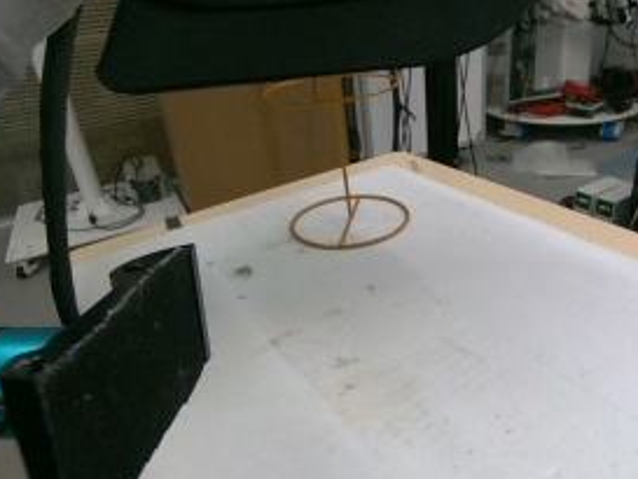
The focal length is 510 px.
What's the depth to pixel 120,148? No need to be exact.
282 cm.
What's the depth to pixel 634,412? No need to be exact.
34 cm.
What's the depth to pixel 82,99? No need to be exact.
269 cm.
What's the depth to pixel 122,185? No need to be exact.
268 cm.
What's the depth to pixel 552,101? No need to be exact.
311 cm.
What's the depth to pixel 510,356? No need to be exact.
41 cm.
